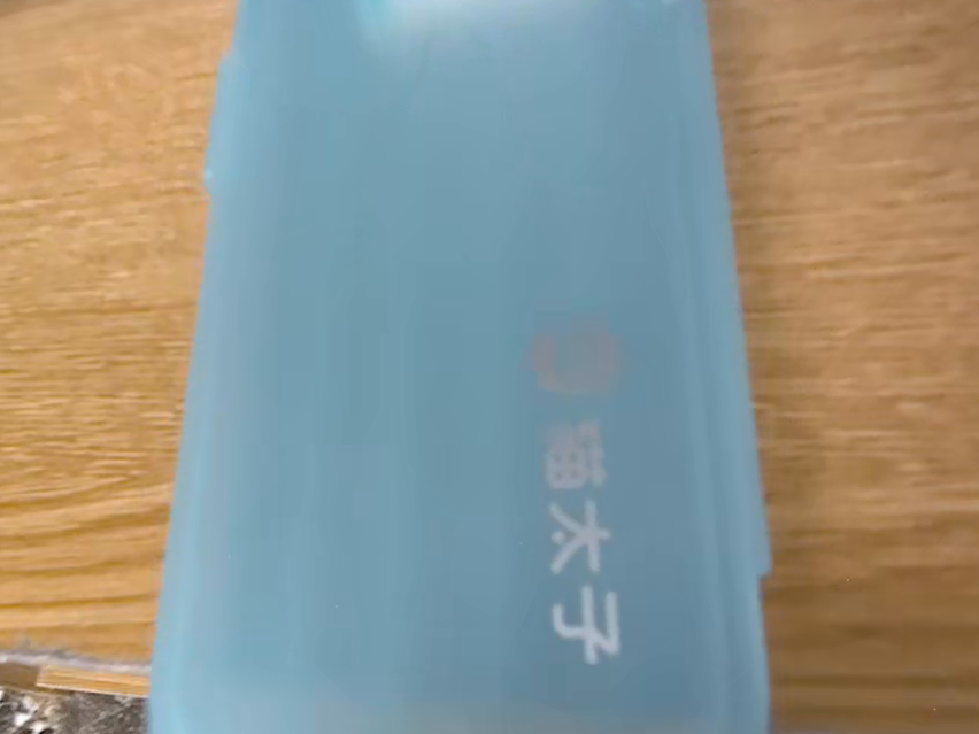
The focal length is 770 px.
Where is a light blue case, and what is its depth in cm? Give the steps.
Pixel: (499, 153)
Endpoints: (196, 336), (743, 341)
Apparent size = √((743 − 196)² + (341 − 336)²) = 547 px
True size ≈ 7.6 cm
Depth = focal length × true size ÷ apparent size = 770 × 7.6 ÷ 547 = 10.7 cm
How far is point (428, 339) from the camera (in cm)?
10.5
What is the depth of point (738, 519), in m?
0.087
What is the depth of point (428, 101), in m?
0.118
